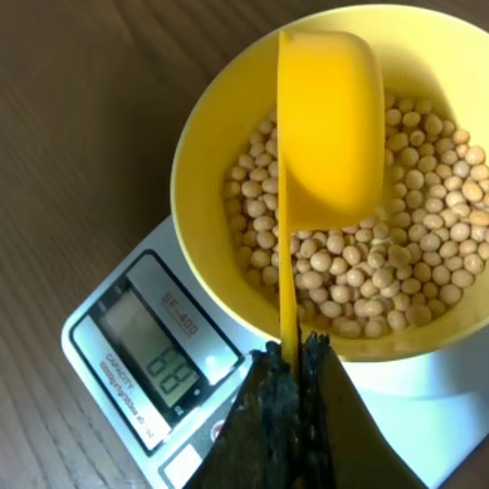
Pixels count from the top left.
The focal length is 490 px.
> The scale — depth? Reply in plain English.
0.204 m.
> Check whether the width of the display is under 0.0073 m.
No.
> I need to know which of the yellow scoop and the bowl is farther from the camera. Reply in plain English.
My answer is the bowl.
